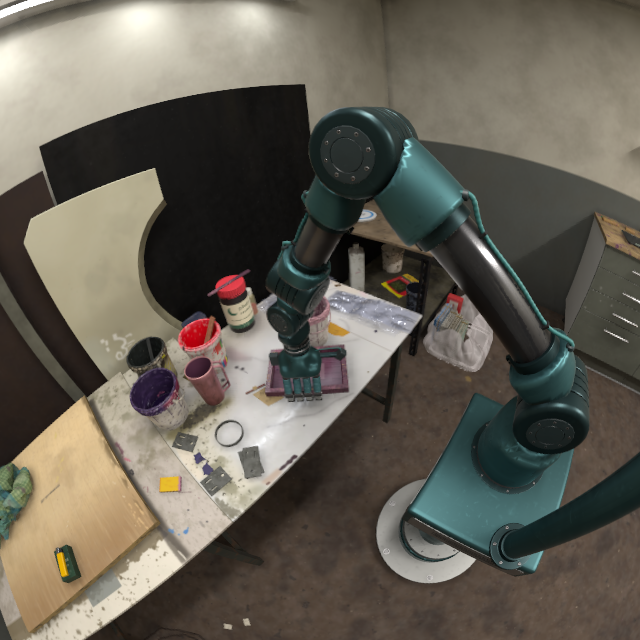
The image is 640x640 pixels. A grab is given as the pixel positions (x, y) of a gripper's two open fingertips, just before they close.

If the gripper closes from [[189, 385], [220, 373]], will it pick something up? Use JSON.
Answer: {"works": true}

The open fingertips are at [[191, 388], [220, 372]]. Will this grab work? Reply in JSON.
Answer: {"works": true}

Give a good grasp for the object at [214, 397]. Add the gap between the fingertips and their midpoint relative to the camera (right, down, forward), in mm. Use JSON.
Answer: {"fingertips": [[192, 389], [220, 371]], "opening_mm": 86, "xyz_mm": [-287, 154, 709]}

